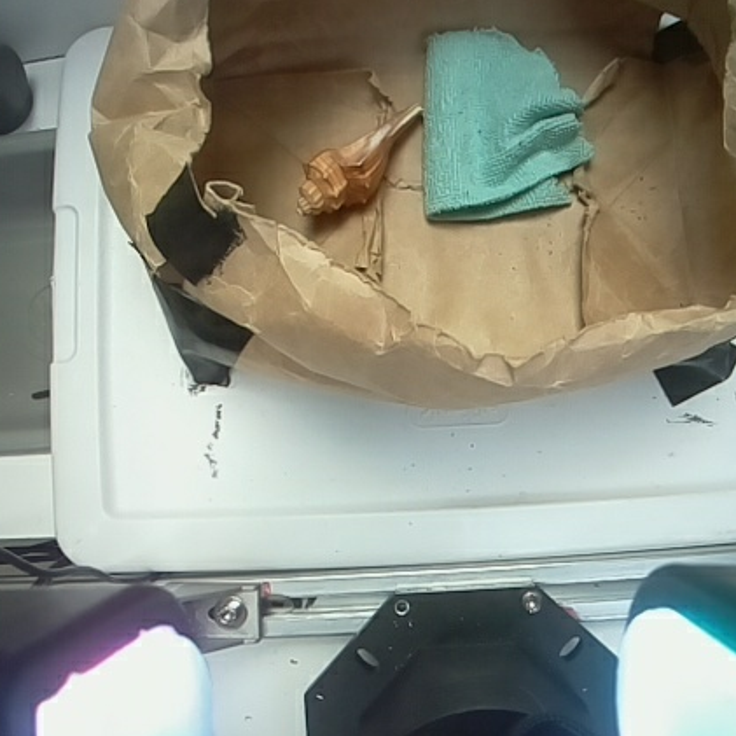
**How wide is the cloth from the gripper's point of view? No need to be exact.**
8 centimeters

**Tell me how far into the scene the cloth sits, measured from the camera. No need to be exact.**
28 centimeters

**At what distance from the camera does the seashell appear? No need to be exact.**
27 centimeters

